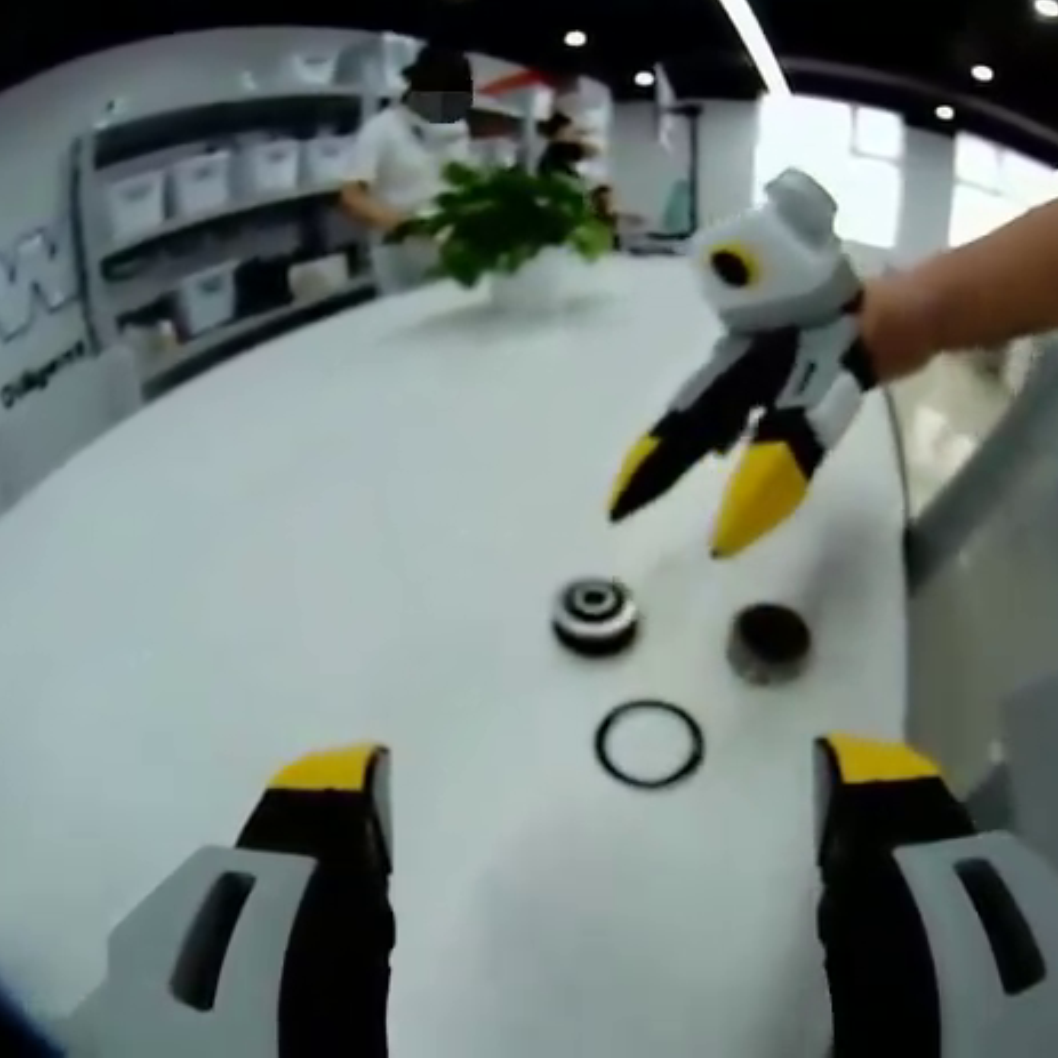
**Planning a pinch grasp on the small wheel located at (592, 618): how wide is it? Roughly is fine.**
About 0.04 meters.

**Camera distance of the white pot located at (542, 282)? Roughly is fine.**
About 0.77 meters.

